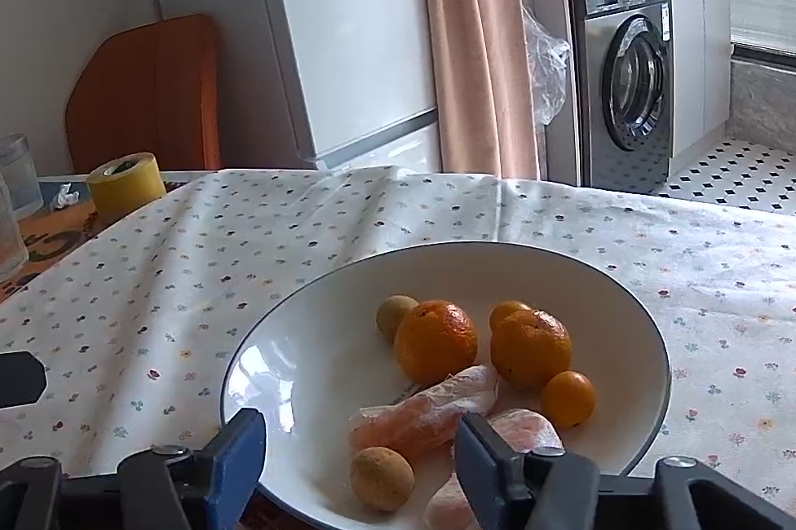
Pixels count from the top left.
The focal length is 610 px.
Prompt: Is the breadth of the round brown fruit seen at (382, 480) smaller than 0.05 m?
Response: yes

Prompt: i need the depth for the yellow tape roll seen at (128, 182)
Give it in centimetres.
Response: around 59.4 cm

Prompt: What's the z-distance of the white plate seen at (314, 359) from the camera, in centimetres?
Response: around 32.7 cm

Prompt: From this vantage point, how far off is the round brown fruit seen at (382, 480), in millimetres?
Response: around 233 mm

